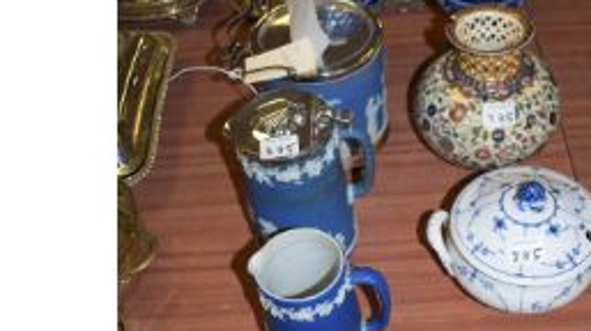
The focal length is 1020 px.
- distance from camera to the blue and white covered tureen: 95 centimeters
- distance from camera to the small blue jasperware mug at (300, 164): 94 centimeters
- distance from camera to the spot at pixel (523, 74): 108 centimeters
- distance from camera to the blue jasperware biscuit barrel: 105 centimeters
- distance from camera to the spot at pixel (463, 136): 109 centimeters
